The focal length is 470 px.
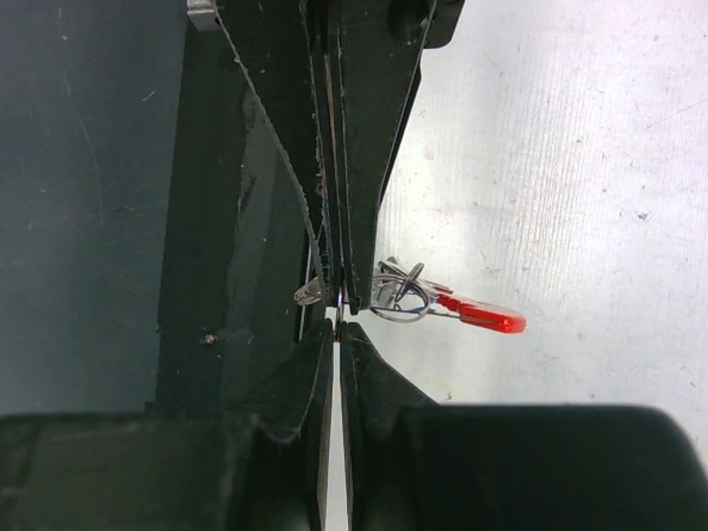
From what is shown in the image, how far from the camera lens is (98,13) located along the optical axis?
0.438m

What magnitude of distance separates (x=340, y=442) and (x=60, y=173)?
369 millimetres

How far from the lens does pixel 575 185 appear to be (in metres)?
0.341

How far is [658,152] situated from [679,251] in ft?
0.230

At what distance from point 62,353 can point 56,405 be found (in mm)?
53

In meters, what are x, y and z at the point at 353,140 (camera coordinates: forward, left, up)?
(0.105, 0.000, 0.028)

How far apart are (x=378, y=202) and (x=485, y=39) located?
299 mm

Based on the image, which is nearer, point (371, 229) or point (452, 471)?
point (452, 471)

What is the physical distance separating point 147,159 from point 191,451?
0.447 m

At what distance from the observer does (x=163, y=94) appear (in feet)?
1.380

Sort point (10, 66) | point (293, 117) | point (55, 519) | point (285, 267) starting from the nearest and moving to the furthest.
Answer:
1. point (55, 519)
2. point (293, 117)
3. point (285, 267)
4. point (10, 66)

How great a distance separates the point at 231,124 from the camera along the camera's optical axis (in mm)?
404

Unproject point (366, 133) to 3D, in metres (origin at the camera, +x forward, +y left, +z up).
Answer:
(0.104, -0.003, 0.029)

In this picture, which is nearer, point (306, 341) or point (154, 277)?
point (306, 341)

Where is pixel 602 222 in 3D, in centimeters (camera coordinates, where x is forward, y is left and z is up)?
(33.6, -17.7, 3.1)

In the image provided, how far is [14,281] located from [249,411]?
509mm

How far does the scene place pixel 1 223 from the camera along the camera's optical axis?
0.469 metres

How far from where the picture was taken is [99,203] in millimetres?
439

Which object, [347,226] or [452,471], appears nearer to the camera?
[452,471]

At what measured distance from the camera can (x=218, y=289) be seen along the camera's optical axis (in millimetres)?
409

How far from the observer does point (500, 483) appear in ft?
0.100

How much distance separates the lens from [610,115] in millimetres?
334

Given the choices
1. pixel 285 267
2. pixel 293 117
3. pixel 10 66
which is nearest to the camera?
pixel 293 117
